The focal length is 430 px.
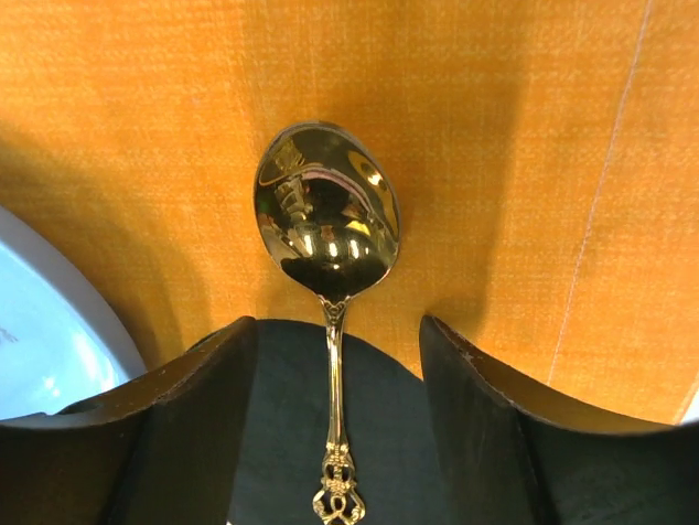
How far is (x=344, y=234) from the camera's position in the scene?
11.9 cm

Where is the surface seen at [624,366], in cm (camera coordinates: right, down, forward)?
(9.4, 3.6, 14.6)

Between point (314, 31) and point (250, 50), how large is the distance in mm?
18

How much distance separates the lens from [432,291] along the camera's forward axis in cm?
14.2

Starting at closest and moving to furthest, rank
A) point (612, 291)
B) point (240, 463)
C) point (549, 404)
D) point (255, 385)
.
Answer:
point (549, 404)
point (612, 291)
point (255, 385)
point (240, 463)

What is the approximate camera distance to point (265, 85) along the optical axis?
117mm

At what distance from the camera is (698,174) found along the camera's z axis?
0.11 m

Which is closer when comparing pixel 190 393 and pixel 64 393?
pixel 190 393

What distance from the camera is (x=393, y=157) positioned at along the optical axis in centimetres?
12.2

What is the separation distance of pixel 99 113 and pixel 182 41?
0.116 ft

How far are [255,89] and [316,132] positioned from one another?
2.4cm

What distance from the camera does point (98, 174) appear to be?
137mm

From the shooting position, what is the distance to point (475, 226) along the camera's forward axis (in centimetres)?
12.9

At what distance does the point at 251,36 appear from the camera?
0.11 m

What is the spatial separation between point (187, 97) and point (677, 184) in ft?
0.45

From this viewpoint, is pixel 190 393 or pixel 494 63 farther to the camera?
pixel 494 63

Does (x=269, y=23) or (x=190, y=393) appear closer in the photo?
(x=190, y=393)

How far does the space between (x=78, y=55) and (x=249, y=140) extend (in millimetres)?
52

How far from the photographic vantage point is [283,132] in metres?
0.12

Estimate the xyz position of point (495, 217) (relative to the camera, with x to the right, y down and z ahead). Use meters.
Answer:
(0.043, -0.013, 0.127)

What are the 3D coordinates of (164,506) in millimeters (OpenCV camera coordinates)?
(-32, 42, 74)

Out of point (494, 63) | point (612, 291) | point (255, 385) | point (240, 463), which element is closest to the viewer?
point (494, 63)
